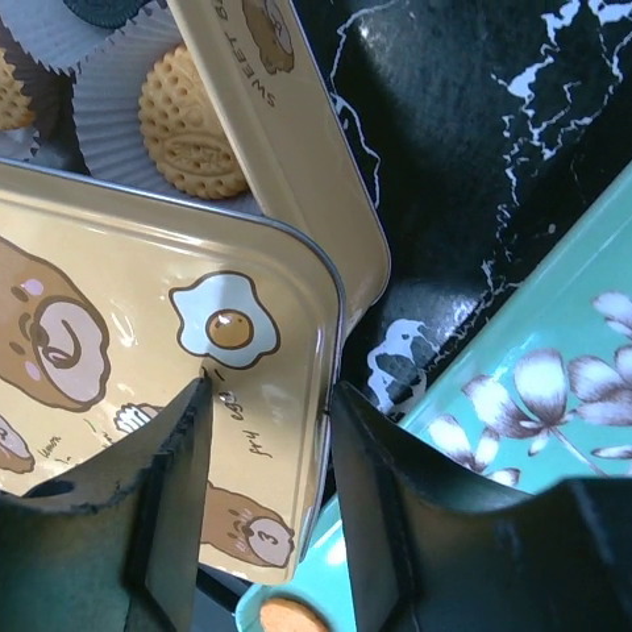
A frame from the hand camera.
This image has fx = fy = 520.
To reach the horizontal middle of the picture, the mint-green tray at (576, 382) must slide left.
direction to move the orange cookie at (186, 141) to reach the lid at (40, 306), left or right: left
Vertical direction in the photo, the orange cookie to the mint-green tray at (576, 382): down.
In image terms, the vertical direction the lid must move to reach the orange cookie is up.
